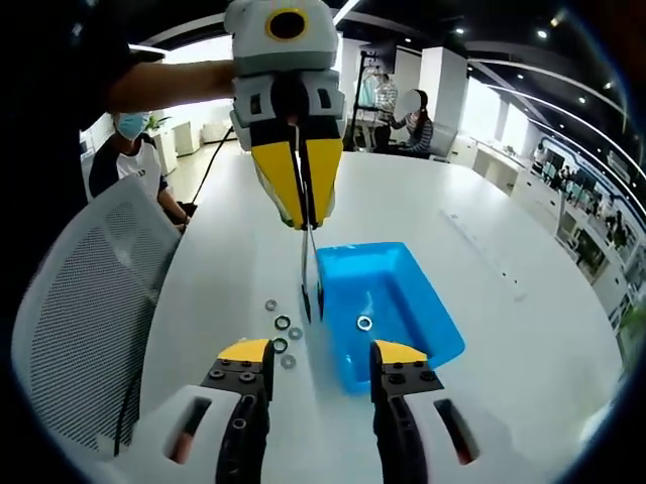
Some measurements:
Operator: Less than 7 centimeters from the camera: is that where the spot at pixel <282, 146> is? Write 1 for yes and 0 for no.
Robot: 0
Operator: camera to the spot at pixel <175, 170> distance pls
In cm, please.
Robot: Approximately 261.9 centimeters
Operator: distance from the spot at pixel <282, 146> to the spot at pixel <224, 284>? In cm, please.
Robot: Approximately 22.5 centimeters
